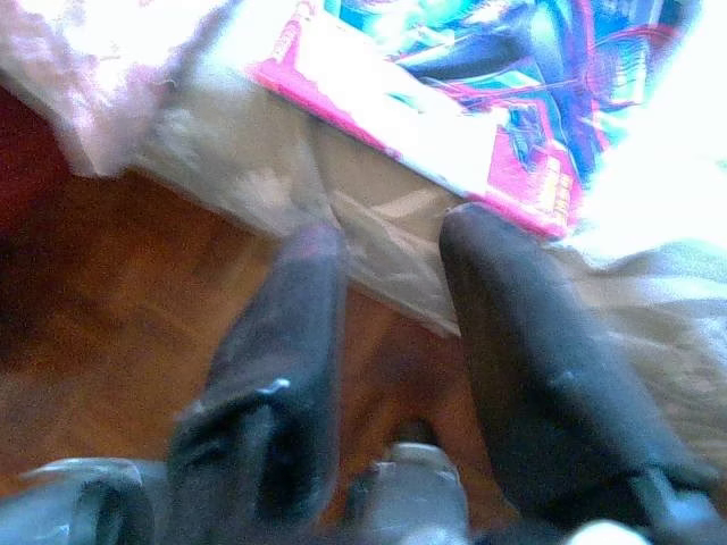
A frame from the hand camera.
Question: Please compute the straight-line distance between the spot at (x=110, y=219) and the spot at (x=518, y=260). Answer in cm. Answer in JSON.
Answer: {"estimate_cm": 91.9}

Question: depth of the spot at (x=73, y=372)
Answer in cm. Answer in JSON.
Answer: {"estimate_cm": 84.5}

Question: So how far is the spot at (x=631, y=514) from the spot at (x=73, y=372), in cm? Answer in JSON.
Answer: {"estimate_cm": 98.6}

